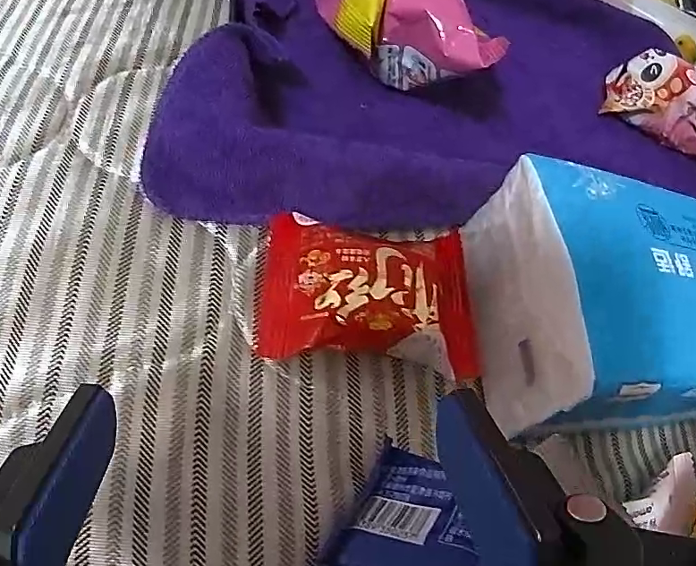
> depth of pixel [594, 158] relative to pixel [689, 218], how much more
0.096 metres.
> Using depth, how far is pixel [368, 229] from pixel [594, 158]?
0.160 metres.
> From the camera, how far is pixel [368, 229]?
0.205 metres.
> Which has more distance from the camera: pixel [427, 471] or pixel [377, 11]?
Pixel [377, 11].
> Less than 0.07 metres from the camera: is that where pixel [183, 442] is?
No.
> Depth to pixel [168, 542], please.
0.136 metres.
